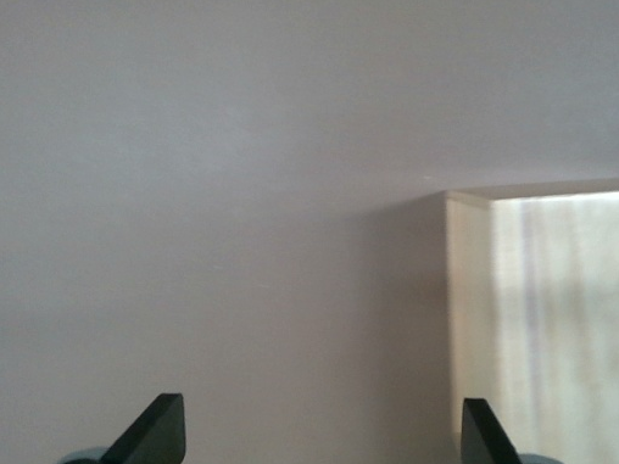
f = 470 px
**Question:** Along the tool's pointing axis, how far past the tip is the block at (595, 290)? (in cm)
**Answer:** roughly 25.3 cm

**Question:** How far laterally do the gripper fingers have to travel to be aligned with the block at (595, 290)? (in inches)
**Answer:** right by 8.8 in

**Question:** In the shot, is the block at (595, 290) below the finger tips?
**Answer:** no

